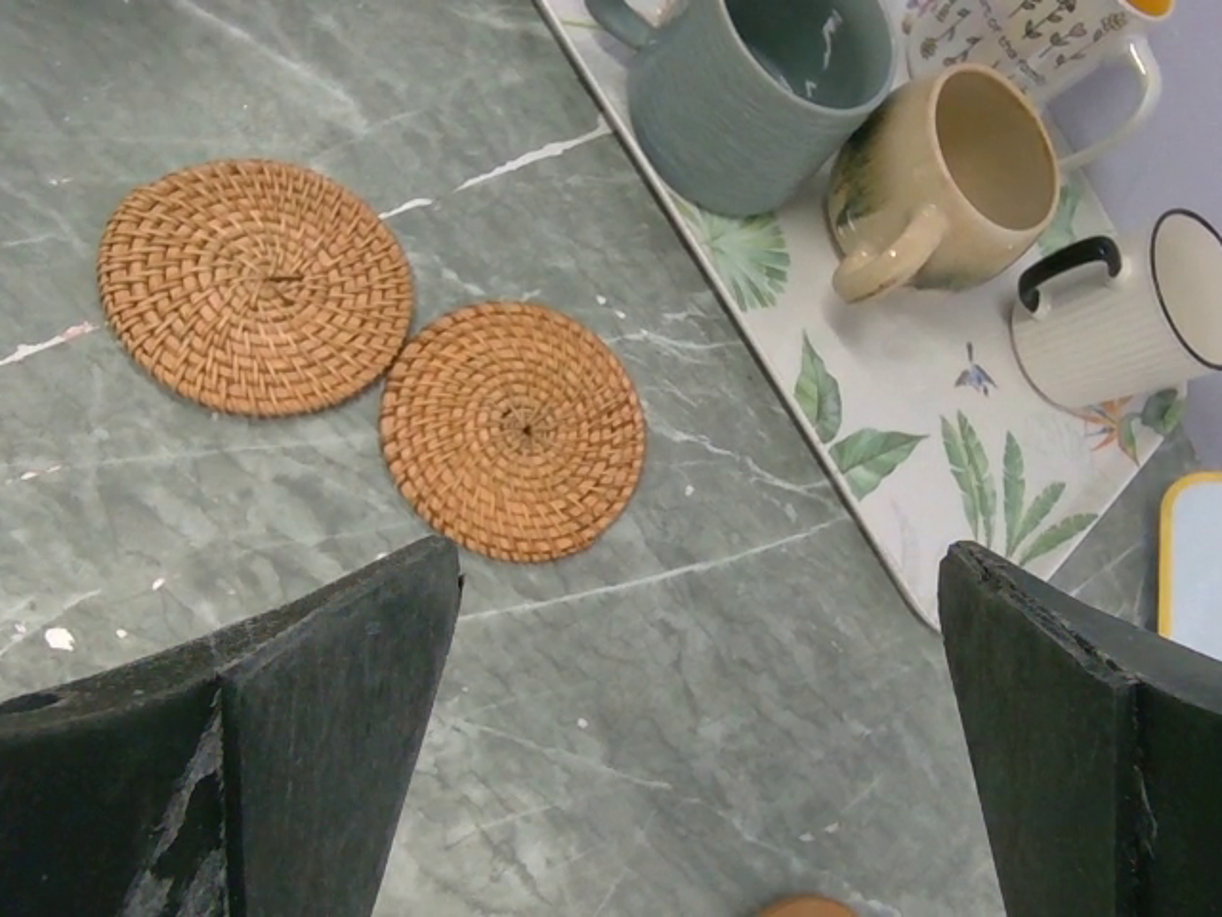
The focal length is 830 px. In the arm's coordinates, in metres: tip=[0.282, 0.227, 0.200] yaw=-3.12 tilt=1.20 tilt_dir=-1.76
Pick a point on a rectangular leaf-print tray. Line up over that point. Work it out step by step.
Rectangular leaf-print tray: pixel (898, 411)
Where the gripper would land: (470, 627)
Offset right in the image: about 0.210 m
Offset up in the image: about 0.119 m
Image right, in the arm's axes = (cos(yaw), sin(yaw)) = (cos(-3.12), sin(-3.12)) = (-1.000, -0.022)
Image up, in the arm's axes = (-sin(yaw), cos(yaw)) = (0.022, -1.000)
Move = offset right * image right + offset up * image up = 0.210 * (-1.000, -0.022) + 0.119 * (0.022, -1.000) = (-0.207, -0.124) m
New position = tip + move = (0.282, 0.227) + (-0.207, -0.124) = (0.075, 0.103) m
Distance to move = sqrt((-0.207)^2 + (-0.124)^2) = 0.241 m
Lined up to begin with (within 0.02 m)? 0.241 >= 0.02, so no
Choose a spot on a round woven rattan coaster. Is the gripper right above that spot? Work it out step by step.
Round woven rattan coaster: pixel (256, 285)
Where the gripper would land: (470, 627)
Offset right in the image: about -0.088 m
Offset up in the image: about 0.116 m
Image right, in the arm's axes = (cos(yaw), sin(yaw)) = (cos(-3.12), sin(-3.12)) = (-1.000, -0.022)
Image up, in the arm's axes = (-sin(yaw), cos(yaw)) = (0.022, -1.000)
Move = offset right * image right + offset up * image up = -0.088 * (-1.000, -0.022) + 0.116 * (0.022, -1.000) = (0.091, -0.114) m
New position = tip + move = (0.282, 0.227) + (0.091, -0.114) = (0.373, 0.113) m
Distance to move = sqrt(0.091^2 + (-0.114)^2) = 0.146 m
Lined up (within 0.02 m)? 0.146 >= 0.02, so no
